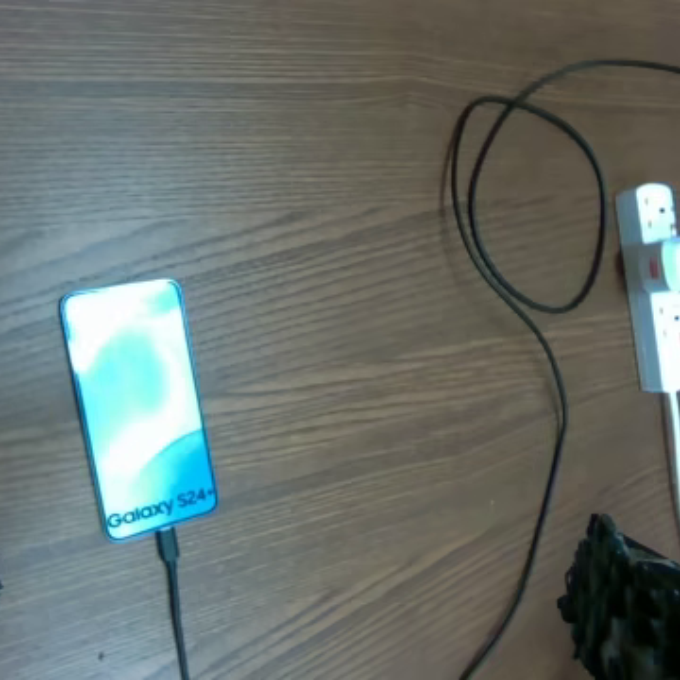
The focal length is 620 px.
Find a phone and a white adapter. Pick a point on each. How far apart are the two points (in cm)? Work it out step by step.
Phone: at (125, 320), depth ≈ 39.0 cm
White adapter: at (662, 255), depth ≈ 57.1 cm
Difference in the image plane ≈ 45.7 cm
Depth difference = 57.1 − 39.0 = 18.1 cm
Total distance = √(difference in the image plane² + depth difference²) = √(45.7² + 18.1²) = 49.2 cm
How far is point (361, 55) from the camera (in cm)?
48.2
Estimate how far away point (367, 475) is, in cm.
47.7
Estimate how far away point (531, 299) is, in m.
0.559
